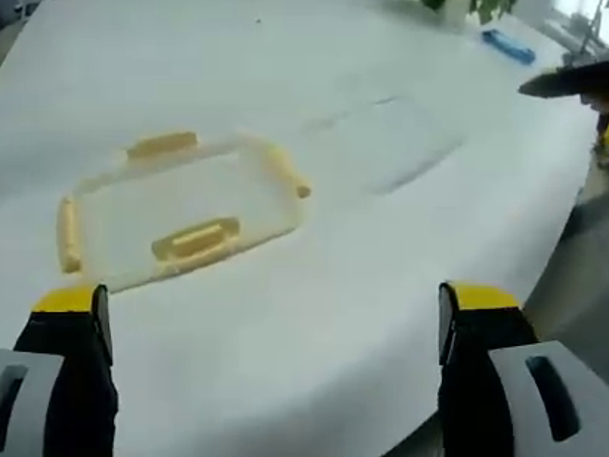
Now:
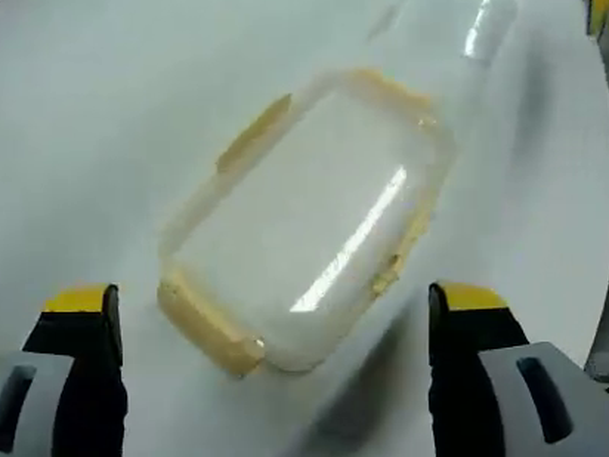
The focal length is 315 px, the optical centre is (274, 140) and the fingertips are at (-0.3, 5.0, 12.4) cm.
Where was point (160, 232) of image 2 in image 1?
[82, 180]
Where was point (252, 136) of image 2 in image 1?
[155, 147]
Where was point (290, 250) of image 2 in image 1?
[139, 226]
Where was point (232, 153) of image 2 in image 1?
[140, 152]
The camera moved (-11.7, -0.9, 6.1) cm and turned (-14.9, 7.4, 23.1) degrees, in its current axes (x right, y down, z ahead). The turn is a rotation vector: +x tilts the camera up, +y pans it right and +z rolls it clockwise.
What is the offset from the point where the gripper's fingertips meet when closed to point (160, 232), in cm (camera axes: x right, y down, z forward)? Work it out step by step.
Same point in image 1: (82, 180)
Lens distortion: too large to triangulate
Estimated depth ≈ 16.8 cm
Right of the camera ≈ -6.6 cm
Down from the camera ≈ 5.3 cm
Offset = (right, down, depth) − fingertips = (-6.6, 5.3, 16.8) − (-0.3, 5.0, 12.4) = (-6.3, 0.3, 4.4) cm
Between the fingers? no
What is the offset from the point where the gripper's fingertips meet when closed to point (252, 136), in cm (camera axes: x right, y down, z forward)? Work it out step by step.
Same point in image 1: (155, 147)
Lens distortion: small
Corrected for the turn = (155, 147) rotated by (14.9, -7.4, -23.1) degrees = (102, 123)
Parallax in x = 102 − 252 = -150 px
Pixels from centre = 102 − 274 = -172 px
Depth = (focal length × move right − pixels from centre × move ahead) ÷ parallax = (315 × (-11.7) − (-172) × 6.1) ÷ (-150) = (-3685.5 − (-1049.2)) ÷ (-150) = -2636.3 ÷ (-150) = 17.6 cm
Right of the camera = (x − centre x) × depth ÷ focal length = (252 − 274) × 17.6 ÷ 315 = -1.2 cm
Down from the camera = (y − centre y) × depth ÷ focal length = (136 − 140) × 17.6 ÷ 315 = -0.2 cm
Offset = (right, down, depth) − fingertips = (-1.2, -0.2, 17.6) − (-0.3, 5.0, 12.4) = (-0.9, -5.2, 5.2) cm
Between the fingers? no
